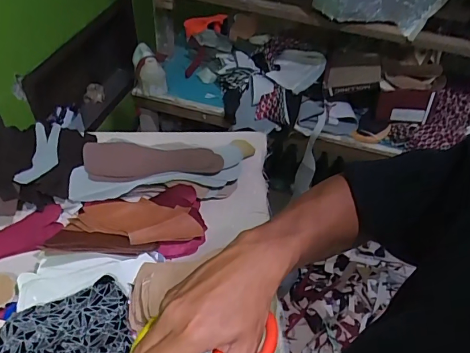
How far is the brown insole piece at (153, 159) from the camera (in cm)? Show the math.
Endpoints: (83, 161), (224, 161)
True size ≈ 26.9 cm
Size in the image = 224 − 83 = 141 px
Focal length ≈ 410 px
Distance = focal length × true size / size in the image = 410 × 26.9 / 141 = 78.2 cm
